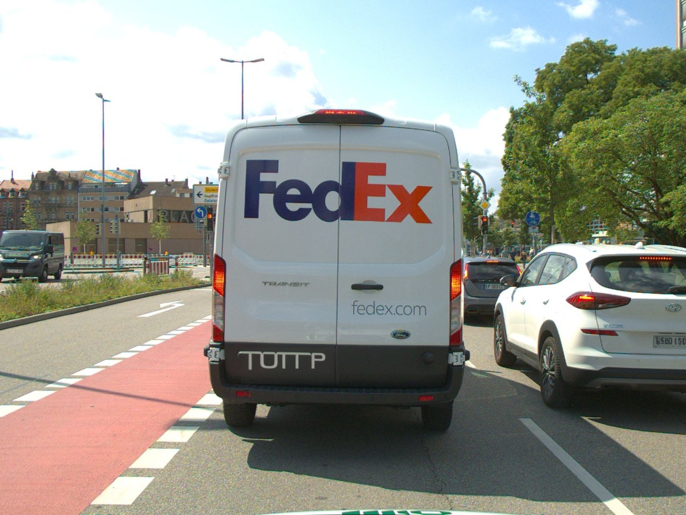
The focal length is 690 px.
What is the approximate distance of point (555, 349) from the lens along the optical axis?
7143 millimetres

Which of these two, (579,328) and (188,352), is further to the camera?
(188,352)

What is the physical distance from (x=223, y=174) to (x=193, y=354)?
218 inches

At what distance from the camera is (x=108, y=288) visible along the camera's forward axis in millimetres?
21112

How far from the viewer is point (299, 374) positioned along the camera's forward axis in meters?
5.10

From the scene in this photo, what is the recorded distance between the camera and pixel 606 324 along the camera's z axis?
639 cm

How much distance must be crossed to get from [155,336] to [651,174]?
28515mm

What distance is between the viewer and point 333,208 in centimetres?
522

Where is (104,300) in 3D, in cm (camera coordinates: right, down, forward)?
(-636, 108, 1865)

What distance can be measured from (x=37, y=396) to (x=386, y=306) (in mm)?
4212

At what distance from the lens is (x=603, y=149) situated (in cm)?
3049

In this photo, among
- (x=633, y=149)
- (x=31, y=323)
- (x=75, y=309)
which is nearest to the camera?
(x=31, y=323)

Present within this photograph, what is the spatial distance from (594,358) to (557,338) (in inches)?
15.4

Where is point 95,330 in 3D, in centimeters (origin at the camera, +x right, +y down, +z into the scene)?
(-464, 131, 1312)

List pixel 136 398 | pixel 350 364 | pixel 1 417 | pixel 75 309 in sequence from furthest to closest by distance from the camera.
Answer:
1. pixel 75 309
2. pixel 136 398
3. pixel 1 417
4. pixel 350 364

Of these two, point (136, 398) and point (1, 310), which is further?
point (1, 310)

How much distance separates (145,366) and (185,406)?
256 centimetres

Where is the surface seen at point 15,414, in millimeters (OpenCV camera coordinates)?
(-3070, 1399, 6582)

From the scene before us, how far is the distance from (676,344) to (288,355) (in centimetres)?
364

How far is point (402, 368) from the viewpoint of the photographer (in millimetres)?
5054

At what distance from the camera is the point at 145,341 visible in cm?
1167

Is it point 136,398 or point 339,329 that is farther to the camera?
point 136,398

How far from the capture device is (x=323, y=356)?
5.11m
